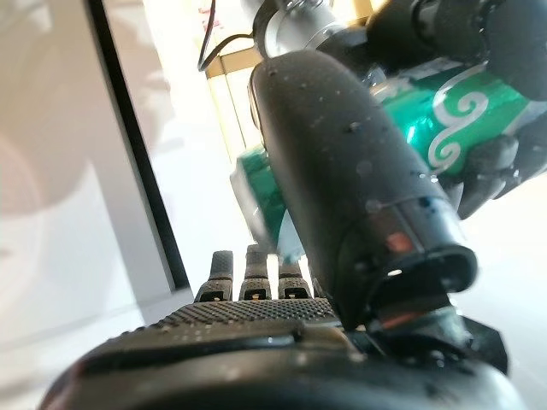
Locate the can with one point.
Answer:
(427, 128)

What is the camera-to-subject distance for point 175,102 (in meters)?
0.283

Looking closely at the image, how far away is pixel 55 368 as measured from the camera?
328mm

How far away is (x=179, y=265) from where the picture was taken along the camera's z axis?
12.44 inches

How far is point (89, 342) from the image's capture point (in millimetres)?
326

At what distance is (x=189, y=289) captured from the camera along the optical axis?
1.040 ft
